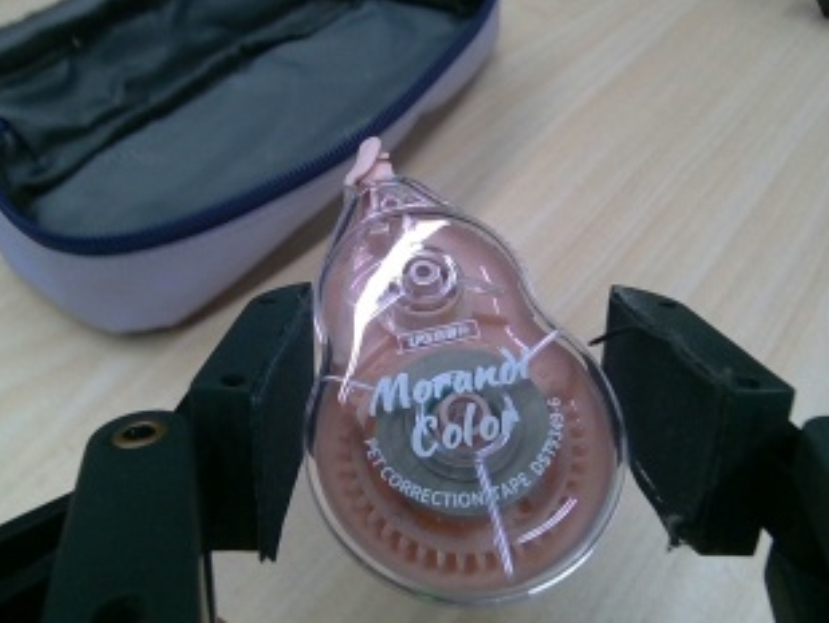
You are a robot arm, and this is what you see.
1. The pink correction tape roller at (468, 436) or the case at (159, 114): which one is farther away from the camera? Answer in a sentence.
Of the pink correction tape roller at (468, 436) and the case at (159, 114), the one with the larger depth is the case.
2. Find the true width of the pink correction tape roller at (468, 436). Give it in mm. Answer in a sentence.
Edge to edge, the pink correction tape roller at (468, 436) spans 43 millimetres.
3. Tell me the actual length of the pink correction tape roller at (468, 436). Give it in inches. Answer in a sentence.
Physically, the pink correction tape roller at (468, 436) is about 2.4 inches in length.
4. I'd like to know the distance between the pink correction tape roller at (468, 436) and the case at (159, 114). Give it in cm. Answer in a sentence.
As the crow flies, the pink correction tape roller at (468, 436) to the case at (159, 114) is 22.3 centimetres.
